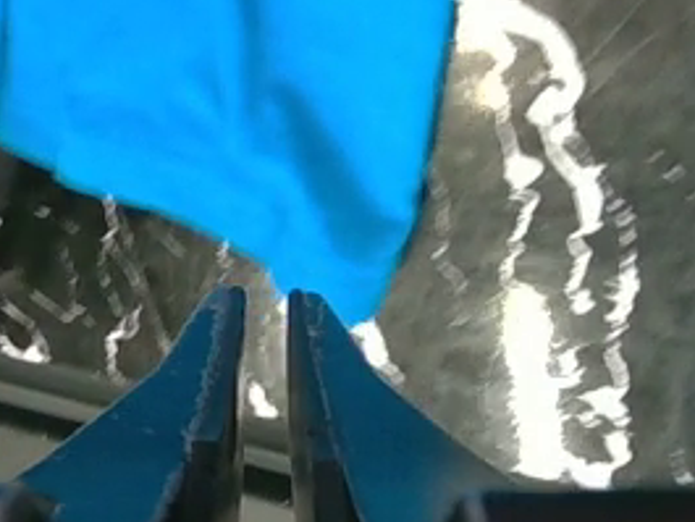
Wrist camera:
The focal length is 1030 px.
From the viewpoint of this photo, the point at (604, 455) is two hundred eighty millimetres away.
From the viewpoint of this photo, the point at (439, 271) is two hundred sixty-six millimetres away.
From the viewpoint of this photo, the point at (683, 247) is two hundred thirty millimetres away.
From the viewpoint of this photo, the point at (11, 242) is three hundred forty-two millimetres away.
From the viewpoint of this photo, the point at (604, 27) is two hundred six millimetres away.
